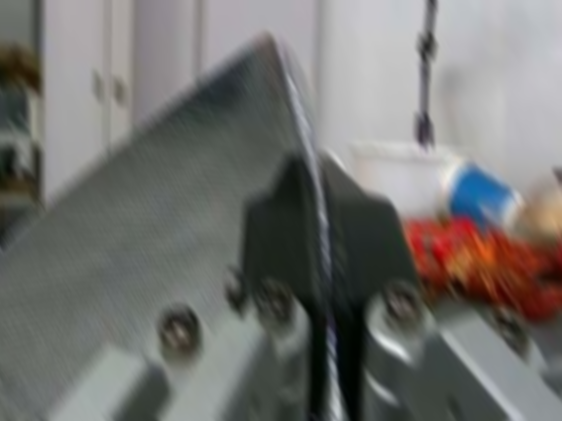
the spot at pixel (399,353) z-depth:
9.1 cm
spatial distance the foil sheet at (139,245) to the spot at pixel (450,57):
109.9 cm
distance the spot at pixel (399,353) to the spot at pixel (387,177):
71.4 cm
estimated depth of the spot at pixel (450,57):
113.4 cm
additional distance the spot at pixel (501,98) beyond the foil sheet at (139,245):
84.0 cm
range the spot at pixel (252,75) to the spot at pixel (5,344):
11.2 cm
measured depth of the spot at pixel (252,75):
16.4 cm
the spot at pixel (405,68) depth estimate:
126.4 cm
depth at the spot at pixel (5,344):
17.0 cm
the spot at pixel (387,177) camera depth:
78.6 cm
